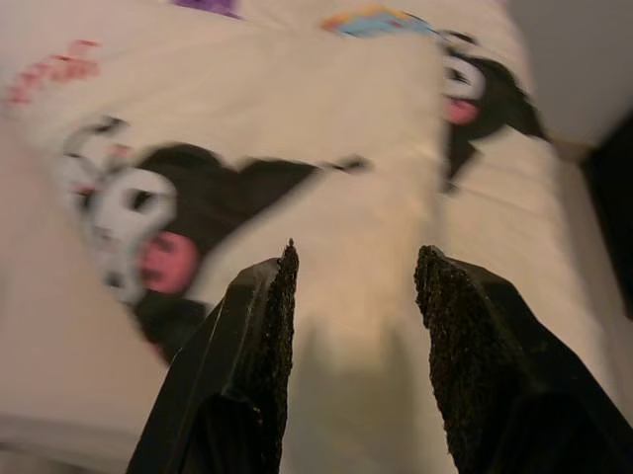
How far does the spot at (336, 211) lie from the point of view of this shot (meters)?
0.240 m

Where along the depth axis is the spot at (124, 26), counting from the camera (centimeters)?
35.8 cm

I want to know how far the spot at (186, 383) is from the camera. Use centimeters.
6.4 cm

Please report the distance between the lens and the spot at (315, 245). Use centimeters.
22.9 cm

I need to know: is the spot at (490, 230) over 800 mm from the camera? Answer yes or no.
no

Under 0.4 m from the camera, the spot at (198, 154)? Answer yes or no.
yes

